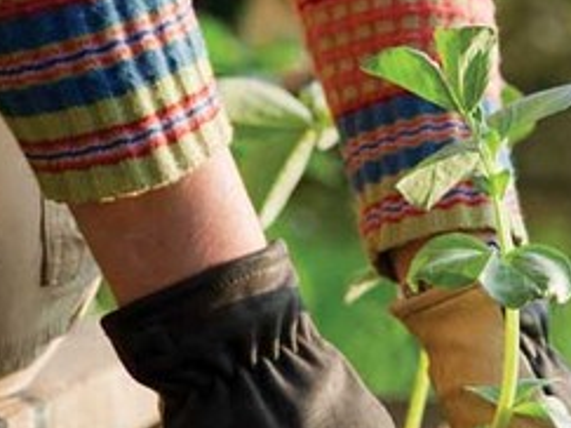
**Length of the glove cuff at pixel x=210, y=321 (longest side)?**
8.3 centimetres

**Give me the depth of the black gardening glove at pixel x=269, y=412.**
116.6 centimetres

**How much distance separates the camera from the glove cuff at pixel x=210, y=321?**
116.1 centimetres

